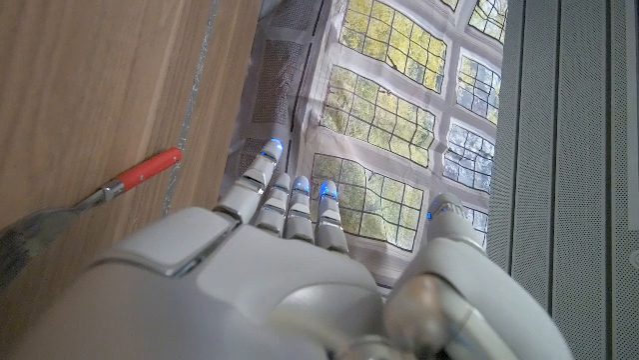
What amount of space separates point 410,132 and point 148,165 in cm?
60.5

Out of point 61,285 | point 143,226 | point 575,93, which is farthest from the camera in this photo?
point 575,93

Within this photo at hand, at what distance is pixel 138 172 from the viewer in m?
0.202

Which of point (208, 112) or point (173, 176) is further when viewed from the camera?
point (208, 112)

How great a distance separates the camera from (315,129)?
0.543 meters

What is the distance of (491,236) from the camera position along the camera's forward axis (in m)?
1.443

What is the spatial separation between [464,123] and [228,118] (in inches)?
27.29

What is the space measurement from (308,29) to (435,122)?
0.437 m

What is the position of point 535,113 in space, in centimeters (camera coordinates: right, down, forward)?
(127.0, -41.1, 133.1)

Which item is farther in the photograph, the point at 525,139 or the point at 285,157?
the point at 525,139

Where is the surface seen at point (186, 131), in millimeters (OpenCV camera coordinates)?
(-190, -72, 306)

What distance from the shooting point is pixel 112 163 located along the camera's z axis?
7.22 inches

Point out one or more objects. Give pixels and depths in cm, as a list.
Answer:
- fork (100,195): 17.0 cm

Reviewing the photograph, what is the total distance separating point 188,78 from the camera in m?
0.283

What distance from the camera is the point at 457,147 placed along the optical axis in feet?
2.279

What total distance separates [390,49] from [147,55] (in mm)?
603

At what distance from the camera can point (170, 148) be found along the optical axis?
0.820 ft

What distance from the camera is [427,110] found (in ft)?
2.170
